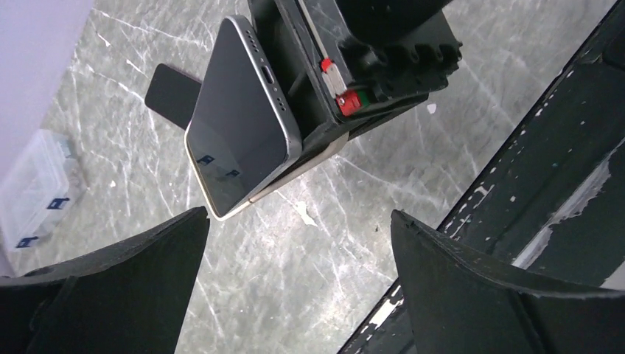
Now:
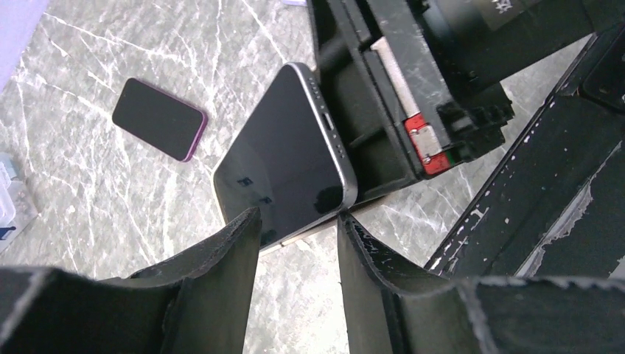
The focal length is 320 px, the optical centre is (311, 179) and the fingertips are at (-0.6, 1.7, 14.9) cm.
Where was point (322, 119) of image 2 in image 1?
[262, 73]
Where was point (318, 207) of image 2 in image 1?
[272, 162]
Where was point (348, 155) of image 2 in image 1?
[290, 107]
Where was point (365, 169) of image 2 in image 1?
[306, 120]
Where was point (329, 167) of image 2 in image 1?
[275, 122]
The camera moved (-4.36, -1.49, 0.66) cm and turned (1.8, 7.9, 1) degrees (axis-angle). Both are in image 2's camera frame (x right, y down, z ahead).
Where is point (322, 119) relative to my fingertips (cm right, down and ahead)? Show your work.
Same point in image 1: (262, 73)
Lens distortion: small
With the camera's turn undone = (262, 73) rotated by (-1.8, -7.9, -1) degrees = (214, 82)
Parallax in x = 214 - 322 = -108 px
Pixels from centre = 214 - 311 = -97 px
Depth = (focal length * move right - pixels from centre * move ahead) / parallax = (320 * (-4.36) - (-97) * 0.66) / (-108) = (-1395.2 - (-64.02)) / (-108) = -1331.18 / (-108) = 12.3 cm
Right of the camera = (x - centre x) * depth / focal length = (322 - 311) * 12.3 / 320 = 0.4 cm
Down from the camera = (y - centre y) * depth / focal length = (119 - 179) * 12.3 / 320 = -2.3 cm
From the fingertips = (right, down, depth) - fingertips = (0.4, -2.3, 12.3) - (-0.6, 1.7, 14.9) = (1.0, -4.0, -2.6) cm
Would closing now pinch that exact spot? no
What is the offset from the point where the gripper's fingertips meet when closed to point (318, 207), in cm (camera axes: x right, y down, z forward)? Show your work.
Same point in image 1: (272, 162)
Lens distortion: small
With the camera's turn undone = (272, 162) rotated by (-1.8, -7.9, -1) degrees = (226, 173)
Parallax in x = 226 - 318 = -92 px
Pixels from centre = 226 - 311 = -85 px
Depth = (focal length * move right - pixels from centre * move ahead) / parallax = (320 * (-4.36) - (-85) * 0.66) / (-92) = (-1395.2 - (-56.1)) / (-92) = -1339.1 / (-92) = 14.6 cm
Right of the camera = (x - centre x) * depth / focal length = (318 - 311) * 14.6 / 320 = 0.3 cm
Down from the camera = (y - centre y) * depth / focal length = (207 - 179) * 14.6 / 320 = 1.3 cm
From the fingertips = (right, down, depth) - fingertips = (0.3, 1.3, 14.6) - (-0.6, 1.7, 14.9) = (0.9, -0.4, -0.3) cm
Would closing now pinch that exact spot? yes
